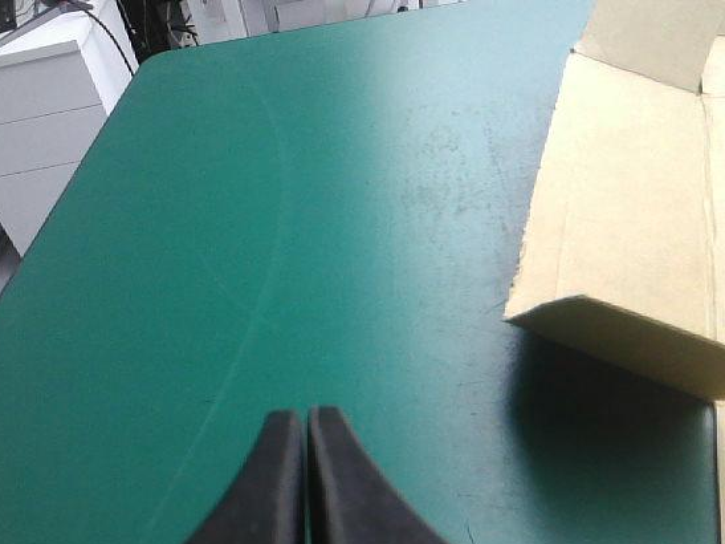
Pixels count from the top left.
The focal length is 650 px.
Q1. Can you tell how far the box at pixel 626,331 is from the camera? Say it as you would aloud.
A1. two hundred eighty-one millimetres

Q2. Would you say the box at pixel 626,331 is left or right of the gripper?
A2. right

